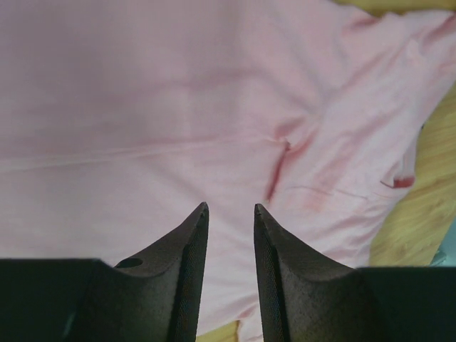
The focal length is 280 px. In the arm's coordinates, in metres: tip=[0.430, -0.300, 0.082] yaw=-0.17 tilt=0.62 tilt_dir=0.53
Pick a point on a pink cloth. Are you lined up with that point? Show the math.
Pink cloth: at (146, 110)
Where the gripper would land if lowered straight down: (187, 164)
Error right in the picture ~ -0.025 m
Error up in the picture ~ 0.042 m
Picture right, in the arm's axes = (cos(yaw), sin(yaw)) = (cos(-0.17), sin(-0.17)) = (0.986, -0.169)
Picture up, in the arm's axes = (-sin(yaw), cos(yaw)) = (0.169, 0.986)
Move = error right * picture right + error up * picture up = -0.025 * (0.986, -0.169) + 0.042 * (0.169, 0.986) = (-0.018, 0.046) m
New position = tip + move = (0.430, -0.300) + (-0.018, 0.046) = (0.412, -0.254) m
Distance to move = sqrt((-0.018)**2 + 0.046**2) = 0.049 m
Lined up (within 0.02 m)? 0.049 >= 0.02, so no
